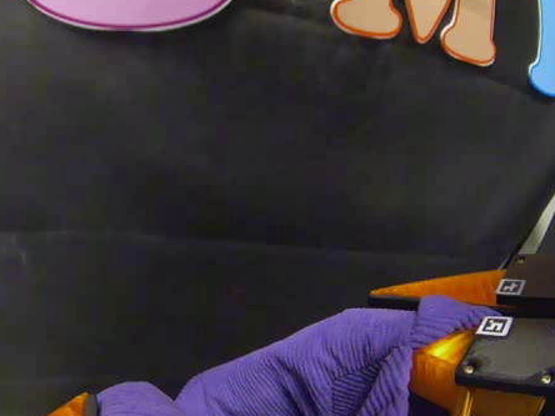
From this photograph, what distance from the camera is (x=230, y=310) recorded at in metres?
0.59

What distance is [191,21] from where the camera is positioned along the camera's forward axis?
38.7cm

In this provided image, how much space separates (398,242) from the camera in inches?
26.96

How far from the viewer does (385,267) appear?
0.70 metres

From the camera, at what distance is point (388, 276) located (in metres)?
0.71

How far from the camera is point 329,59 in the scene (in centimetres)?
46.5

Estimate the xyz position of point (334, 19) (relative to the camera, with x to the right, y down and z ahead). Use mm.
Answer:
(92, -250, 439)

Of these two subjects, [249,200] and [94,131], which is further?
[249,200]

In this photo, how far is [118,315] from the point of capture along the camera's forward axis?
1.651 feet

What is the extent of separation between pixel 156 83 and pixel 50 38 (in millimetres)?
128

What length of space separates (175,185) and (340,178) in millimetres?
232

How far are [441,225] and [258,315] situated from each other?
0.38 m

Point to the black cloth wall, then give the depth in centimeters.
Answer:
[156, 178], 44.5 centimeters

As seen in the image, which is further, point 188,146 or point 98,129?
point 188,146

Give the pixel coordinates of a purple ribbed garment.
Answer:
(306, 384)

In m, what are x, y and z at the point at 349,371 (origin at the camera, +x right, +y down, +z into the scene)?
(0.032, 0.067, 0.140)

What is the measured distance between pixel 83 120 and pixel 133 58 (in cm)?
9.6

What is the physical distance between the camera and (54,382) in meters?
0.52

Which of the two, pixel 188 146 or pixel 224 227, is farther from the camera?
pixel 224 227
